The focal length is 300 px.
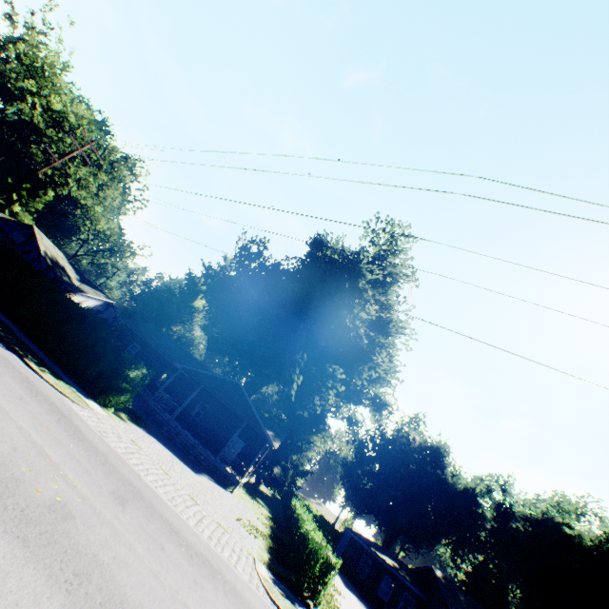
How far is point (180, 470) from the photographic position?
696 inches

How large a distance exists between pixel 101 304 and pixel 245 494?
1170 inches

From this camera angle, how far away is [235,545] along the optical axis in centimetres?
1332

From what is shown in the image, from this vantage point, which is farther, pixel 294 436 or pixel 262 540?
pixel 294 436

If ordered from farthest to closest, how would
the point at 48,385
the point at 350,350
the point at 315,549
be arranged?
the point at 350,350 → the point at 315,549 → the point at 48,385

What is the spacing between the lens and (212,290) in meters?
41.2

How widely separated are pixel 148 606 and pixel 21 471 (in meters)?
4.07

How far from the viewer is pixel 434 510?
150 ft

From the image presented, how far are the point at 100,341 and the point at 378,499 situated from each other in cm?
4821

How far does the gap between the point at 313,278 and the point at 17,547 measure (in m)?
27.2

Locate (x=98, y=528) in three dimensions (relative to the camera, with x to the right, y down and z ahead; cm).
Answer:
(-487, 529, 719)

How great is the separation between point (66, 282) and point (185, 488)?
2946cm

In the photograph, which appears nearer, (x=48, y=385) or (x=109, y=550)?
(x=109, y=550)

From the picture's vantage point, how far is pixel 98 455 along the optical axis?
35.4 ft

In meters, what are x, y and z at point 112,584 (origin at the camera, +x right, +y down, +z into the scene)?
(-3.76, 5.49, 5.97)

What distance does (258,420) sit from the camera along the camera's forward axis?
25.7m

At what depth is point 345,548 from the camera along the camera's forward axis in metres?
37.0

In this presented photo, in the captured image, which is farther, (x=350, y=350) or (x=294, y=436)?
(x=350, y=350)

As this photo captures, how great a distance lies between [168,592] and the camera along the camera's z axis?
7090mm

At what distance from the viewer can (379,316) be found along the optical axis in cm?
4053

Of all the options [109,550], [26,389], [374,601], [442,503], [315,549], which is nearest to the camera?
[109,550]

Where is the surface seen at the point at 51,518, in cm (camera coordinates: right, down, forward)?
(-524, 443, 632)

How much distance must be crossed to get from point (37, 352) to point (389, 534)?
5493cm
